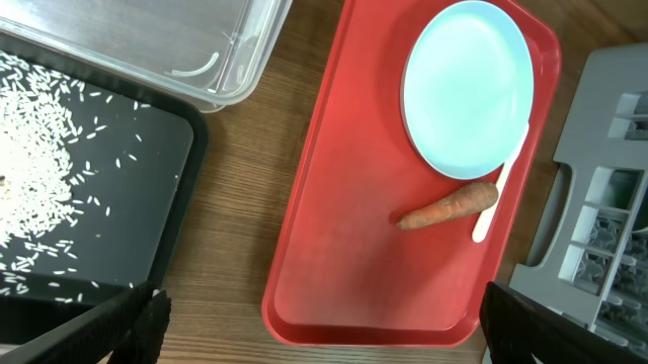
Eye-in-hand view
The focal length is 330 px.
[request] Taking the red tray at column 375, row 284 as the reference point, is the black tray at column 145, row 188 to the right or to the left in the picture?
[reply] left
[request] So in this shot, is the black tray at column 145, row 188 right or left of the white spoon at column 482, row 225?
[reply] left
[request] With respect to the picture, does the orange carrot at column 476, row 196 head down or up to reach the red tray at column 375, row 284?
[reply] down
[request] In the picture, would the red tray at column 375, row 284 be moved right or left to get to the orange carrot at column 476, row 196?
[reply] right
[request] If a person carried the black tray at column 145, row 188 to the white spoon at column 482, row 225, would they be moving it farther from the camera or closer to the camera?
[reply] farther
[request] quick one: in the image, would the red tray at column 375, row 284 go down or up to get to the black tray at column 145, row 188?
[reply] up
